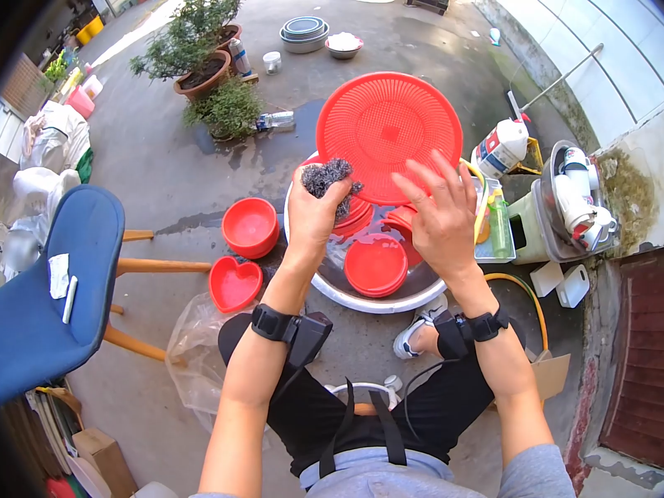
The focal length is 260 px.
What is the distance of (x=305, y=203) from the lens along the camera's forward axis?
29.7 cm

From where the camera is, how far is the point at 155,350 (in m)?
0.782

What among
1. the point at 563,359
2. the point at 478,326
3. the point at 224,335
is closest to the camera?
the point at 478,326

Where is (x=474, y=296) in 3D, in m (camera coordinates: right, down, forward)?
(0.175, 0.058, 0.276)

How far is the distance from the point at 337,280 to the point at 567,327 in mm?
1030

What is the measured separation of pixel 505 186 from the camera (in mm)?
864

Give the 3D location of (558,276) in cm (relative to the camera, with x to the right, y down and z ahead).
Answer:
(91.7, 10.6, 72.7)

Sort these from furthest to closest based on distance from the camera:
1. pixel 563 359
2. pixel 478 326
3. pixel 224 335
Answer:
pixel 563 359
pixel 224 335
pixel 478 326

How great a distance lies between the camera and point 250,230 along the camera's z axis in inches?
30.94

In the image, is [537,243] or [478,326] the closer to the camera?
[478,326]

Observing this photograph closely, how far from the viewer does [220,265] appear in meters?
0.762

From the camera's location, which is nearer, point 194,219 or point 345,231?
point 345,231

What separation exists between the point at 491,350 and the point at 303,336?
242mm

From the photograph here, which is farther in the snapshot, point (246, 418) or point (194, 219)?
point (194, 219)

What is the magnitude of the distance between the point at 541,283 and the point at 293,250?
3.173 ft

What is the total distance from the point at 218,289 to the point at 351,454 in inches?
24.04

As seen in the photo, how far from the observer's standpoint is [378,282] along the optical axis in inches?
31.72

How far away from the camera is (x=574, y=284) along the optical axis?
26.69 inches

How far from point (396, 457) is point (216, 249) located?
828mm

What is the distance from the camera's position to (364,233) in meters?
0.707

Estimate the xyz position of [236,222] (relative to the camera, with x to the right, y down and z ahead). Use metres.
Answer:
(-0.303, -0.084, 0.762)

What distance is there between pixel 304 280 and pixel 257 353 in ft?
0.348

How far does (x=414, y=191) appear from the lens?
27.8 cm
